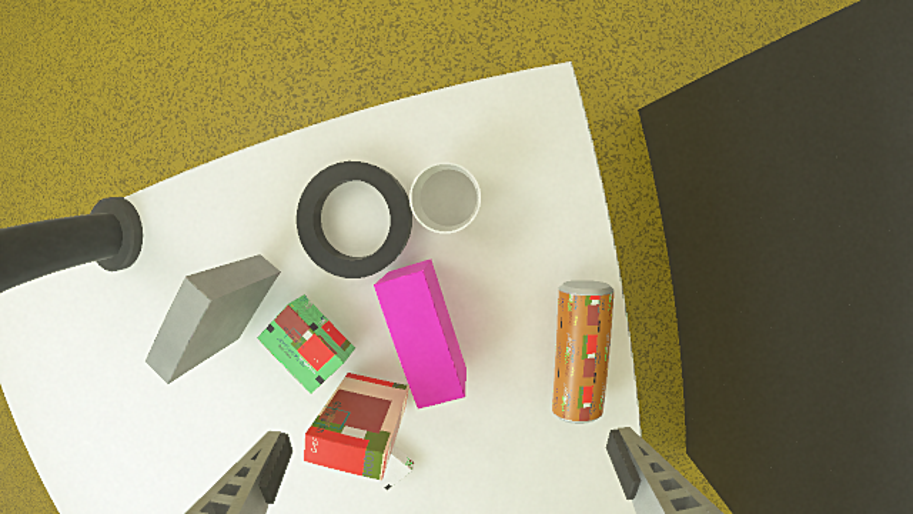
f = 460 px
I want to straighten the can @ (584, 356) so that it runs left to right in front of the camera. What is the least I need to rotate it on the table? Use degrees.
90

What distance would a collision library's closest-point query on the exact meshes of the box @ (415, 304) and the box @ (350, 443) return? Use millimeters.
19

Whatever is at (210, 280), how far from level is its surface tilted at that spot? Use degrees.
90

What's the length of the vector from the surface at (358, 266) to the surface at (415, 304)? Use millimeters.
80

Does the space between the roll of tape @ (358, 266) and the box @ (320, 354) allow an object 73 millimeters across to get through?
no

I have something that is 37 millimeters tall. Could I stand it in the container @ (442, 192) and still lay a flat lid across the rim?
yes

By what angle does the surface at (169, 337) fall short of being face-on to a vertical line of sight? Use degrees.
0

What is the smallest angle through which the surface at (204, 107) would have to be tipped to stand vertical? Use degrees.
90

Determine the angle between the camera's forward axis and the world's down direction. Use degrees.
8

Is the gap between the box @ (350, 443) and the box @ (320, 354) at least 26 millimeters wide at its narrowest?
no

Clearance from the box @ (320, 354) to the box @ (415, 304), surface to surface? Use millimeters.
59

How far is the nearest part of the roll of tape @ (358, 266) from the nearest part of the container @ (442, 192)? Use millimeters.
8

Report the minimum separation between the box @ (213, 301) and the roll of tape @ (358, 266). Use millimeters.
45

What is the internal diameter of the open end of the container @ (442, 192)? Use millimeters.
57

